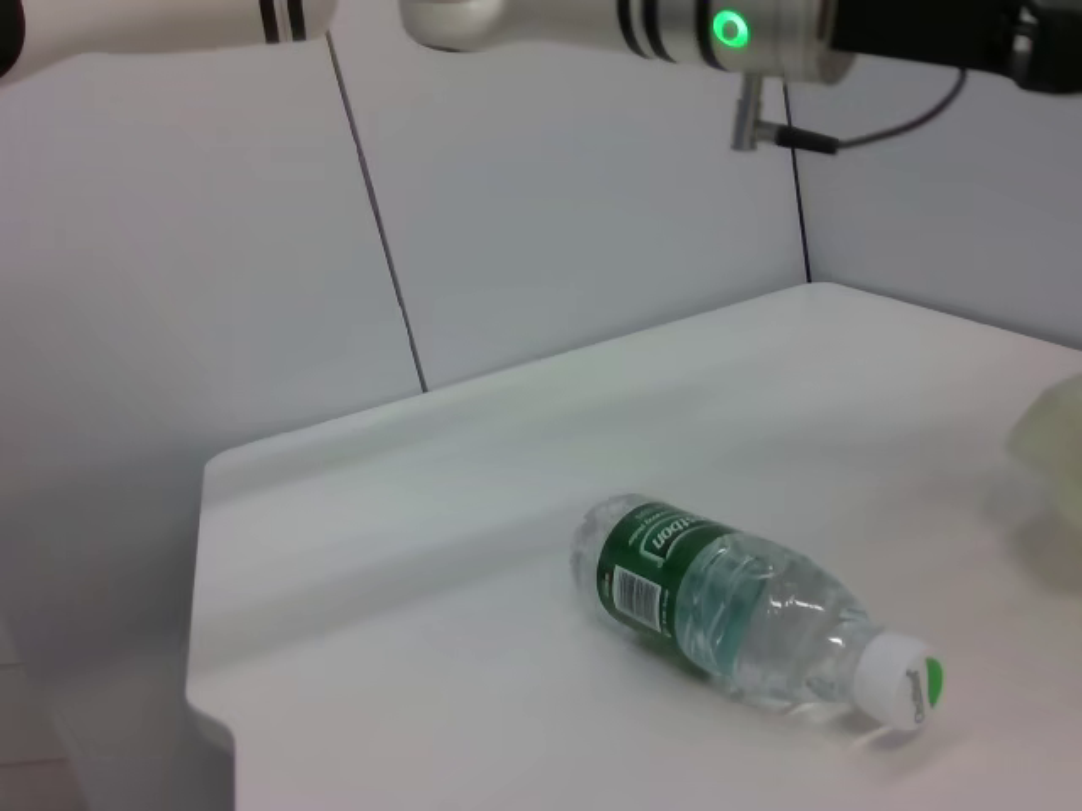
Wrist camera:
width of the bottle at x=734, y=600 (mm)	60
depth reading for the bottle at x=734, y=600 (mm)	407
